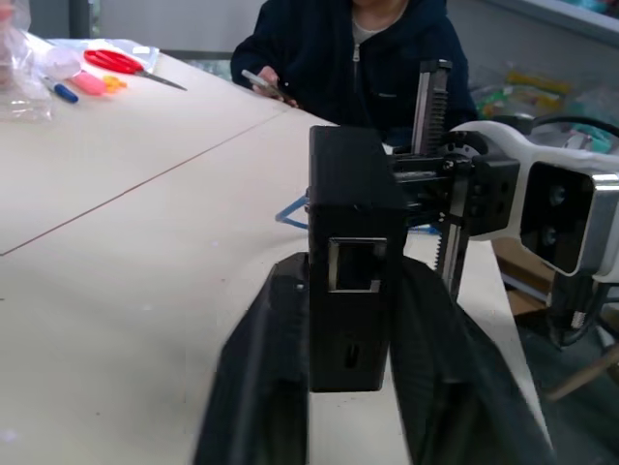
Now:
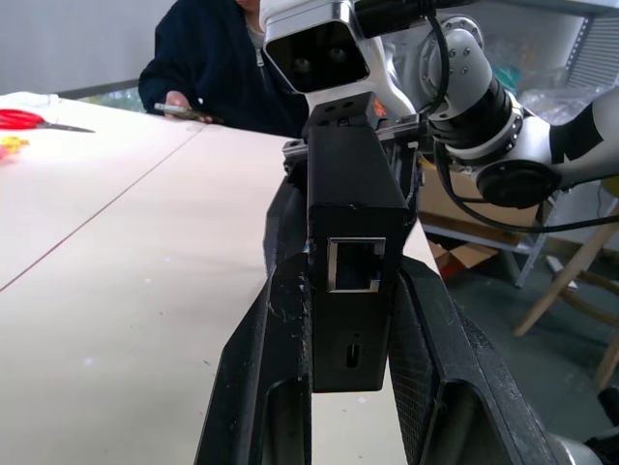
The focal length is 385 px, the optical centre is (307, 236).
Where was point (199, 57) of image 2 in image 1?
[297, 41]
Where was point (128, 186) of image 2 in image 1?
[209, 147]
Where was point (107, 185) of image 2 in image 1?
[190, 142]
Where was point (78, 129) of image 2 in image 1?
[172, 84]
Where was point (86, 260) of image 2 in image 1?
[160, 207]
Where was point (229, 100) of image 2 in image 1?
[316, 89]
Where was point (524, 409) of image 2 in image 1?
on the gripper
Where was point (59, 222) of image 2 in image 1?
[141, 165]
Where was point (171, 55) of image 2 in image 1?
[270, 35]
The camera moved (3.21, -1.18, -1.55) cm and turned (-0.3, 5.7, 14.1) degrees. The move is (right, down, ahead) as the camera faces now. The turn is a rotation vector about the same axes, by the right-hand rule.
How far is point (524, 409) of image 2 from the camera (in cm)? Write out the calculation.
In image 1: it moves with the camera, so can't triangulate
Depth by eye ≈ 5.8 cm
